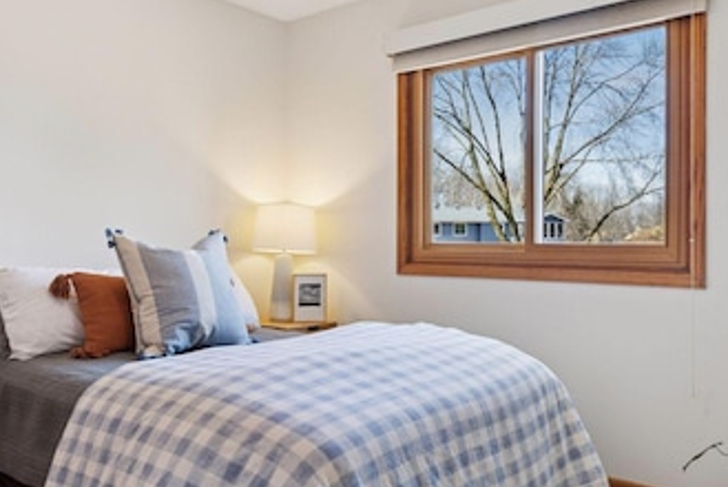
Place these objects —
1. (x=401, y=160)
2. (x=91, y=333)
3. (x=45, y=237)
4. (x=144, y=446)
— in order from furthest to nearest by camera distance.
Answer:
(x=401, y=160), (x=45, y=237), (x=91, y=333), (x=144, y=446)

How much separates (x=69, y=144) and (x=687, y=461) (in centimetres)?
287

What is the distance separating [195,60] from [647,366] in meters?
2.59

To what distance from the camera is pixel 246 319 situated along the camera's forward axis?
2.90m

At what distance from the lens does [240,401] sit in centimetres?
162

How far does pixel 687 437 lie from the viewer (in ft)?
8.86

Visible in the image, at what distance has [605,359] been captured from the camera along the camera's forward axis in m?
2.89

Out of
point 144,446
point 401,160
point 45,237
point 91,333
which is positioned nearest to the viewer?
point 144,446

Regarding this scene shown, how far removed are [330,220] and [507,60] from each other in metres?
1.27

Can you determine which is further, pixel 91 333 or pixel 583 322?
pixel 583 322

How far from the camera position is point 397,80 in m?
3.55

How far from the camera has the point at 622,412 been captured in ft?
9.35

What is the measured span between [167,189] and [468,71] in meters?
1.62

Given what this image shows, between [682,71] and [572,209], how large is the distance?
2.32 ft

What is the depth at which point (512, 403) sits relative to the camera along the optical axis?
2118 mm

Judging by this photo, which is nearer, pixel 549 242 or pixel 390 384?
pixel 390 384

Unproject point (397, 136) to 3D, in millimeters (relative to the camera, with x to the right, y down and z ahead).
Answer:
(163, -558, 3549)

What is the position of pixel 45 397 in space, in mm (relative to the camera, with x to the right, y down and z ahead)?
(-977, 469, 2046)

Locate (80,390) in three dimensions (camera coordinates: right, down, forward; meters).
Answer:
(-0.84, 0.43, 1.97)

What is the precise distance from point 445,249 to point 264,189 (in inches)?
46.0

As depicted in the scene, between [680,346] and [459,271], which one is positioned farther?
[459,271]

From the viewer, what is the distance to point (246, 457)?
1476mm

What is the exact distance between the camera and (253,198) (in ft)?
12.7
